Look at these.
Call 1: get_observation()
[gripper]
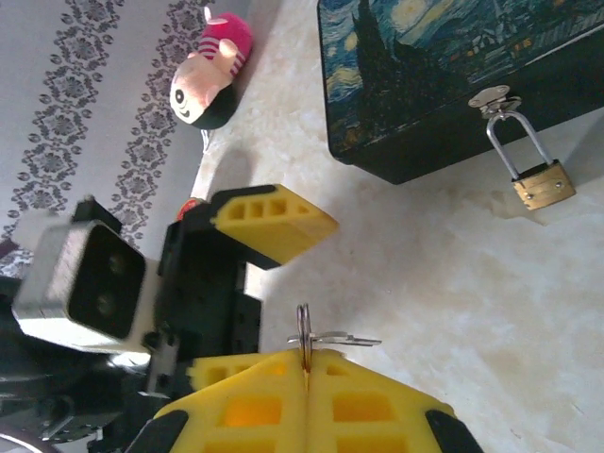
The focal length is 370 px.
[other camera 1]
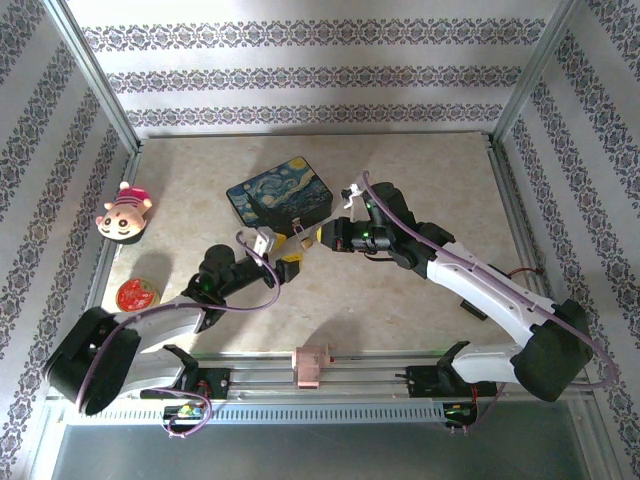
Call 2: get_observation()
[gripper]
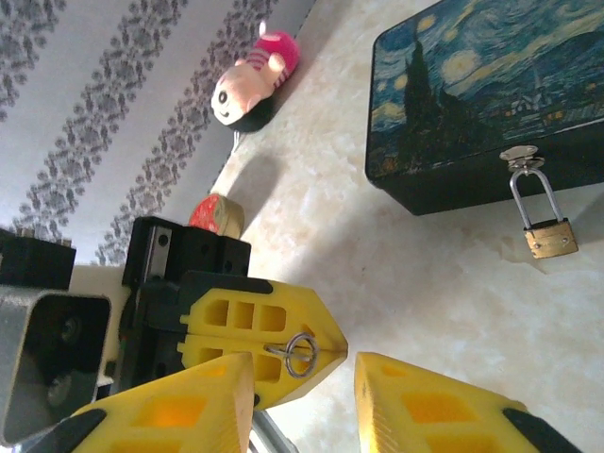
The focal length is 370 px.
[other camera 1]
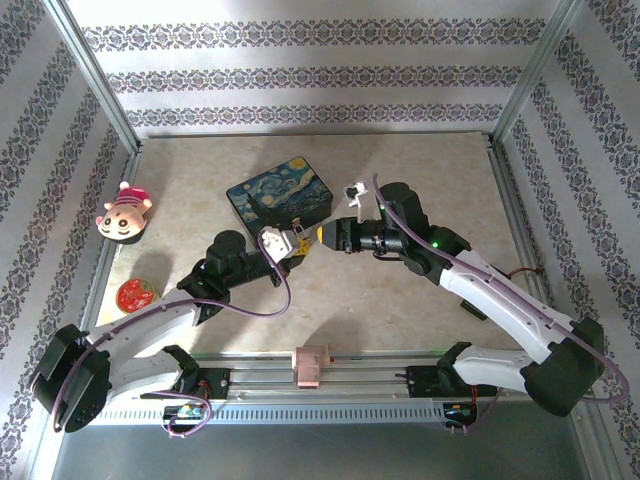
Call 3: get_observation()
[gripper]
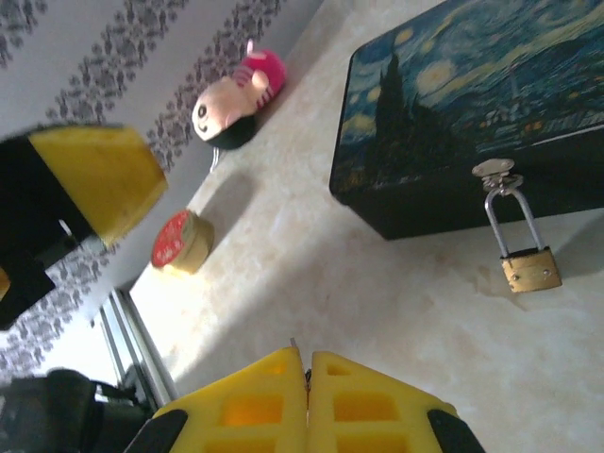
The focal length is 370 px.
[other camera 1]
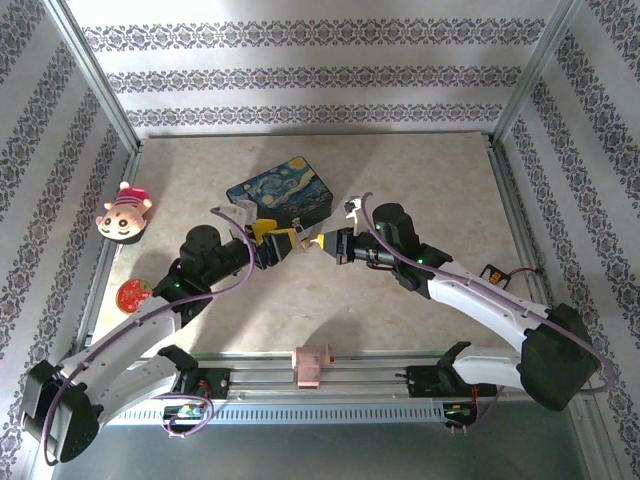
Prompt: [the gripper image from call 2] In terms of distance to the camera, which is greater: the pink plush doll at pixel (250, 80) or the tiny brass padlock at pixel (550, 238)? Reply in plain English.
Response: Of the pair the pink plush doll at pixel (250, 80) and the tiny brass padlock at pixel (550, 238), the one farther out is the pink plush doll.

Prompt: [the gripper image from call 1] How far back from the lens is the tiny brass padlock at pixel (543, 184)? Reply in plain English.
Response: The camera depth at the tiny brass padlock at pixel (543, 184) is 24.3 centimetres.

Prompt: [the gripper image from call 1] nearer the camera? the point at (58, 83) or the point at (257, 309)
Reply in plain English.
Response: Depth-wise, of the point at (58, 83) and the point at (257, 309), the nearer is the point at (257, 309).

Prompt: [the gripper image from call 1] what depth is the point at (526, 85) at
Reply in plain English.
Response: From the lens, the point at (526, 85) is about 21.6 centimetres away.

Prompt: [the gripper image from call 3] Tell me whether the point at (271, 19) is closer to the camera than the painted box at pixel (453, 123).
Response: no

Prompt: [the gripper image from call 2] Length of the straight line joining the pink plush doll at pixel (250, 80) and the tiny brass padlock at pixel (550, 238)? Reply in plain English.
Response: A straight line from the pink plush doll at pixel (250, 80) to the tiny brass padlock at pixel (550, 238) would be 46.9 centimetres long.

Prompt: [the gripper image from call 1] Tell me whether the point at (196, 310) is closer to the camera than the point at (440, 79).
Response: yes

